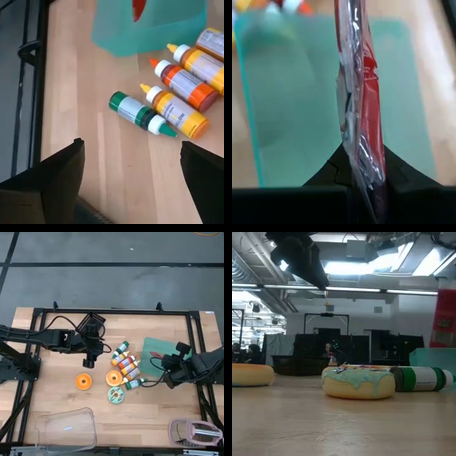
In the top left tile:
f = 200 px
Along the approach vector, what's the offset from the TCP to the bottles at [185, 87] (cm)? Roughly is fine. 18
Looking at the image, how far left or right of the fingertips is the bottles at [185, 87] (cm)? Roughly is fine. Positive means left. -9
